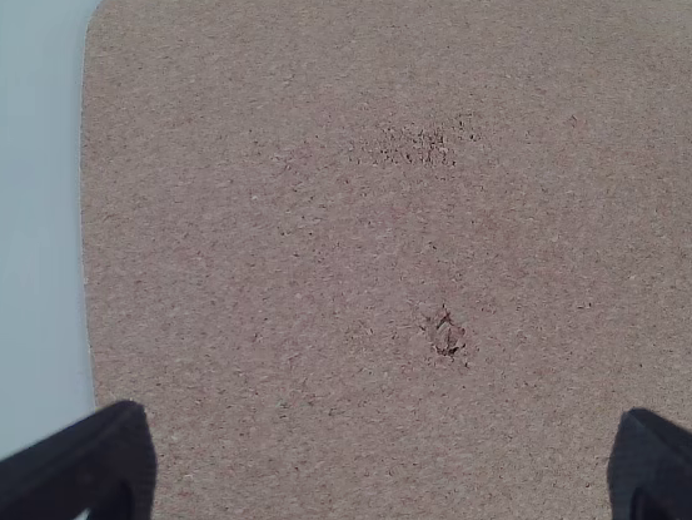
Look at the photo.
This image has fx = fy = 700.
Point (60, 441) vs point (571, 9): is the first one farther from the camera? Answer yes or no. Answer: no
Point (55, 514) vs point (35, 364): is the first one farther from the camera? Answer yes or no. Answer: no
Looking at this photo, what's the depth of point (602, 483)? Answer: 21.2 cm
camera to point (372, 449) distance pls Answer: 21.3 cm
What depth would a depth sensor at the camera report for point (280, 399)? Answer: 21.7 cm
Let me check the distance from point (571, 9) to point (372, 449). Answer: 20.8 cm
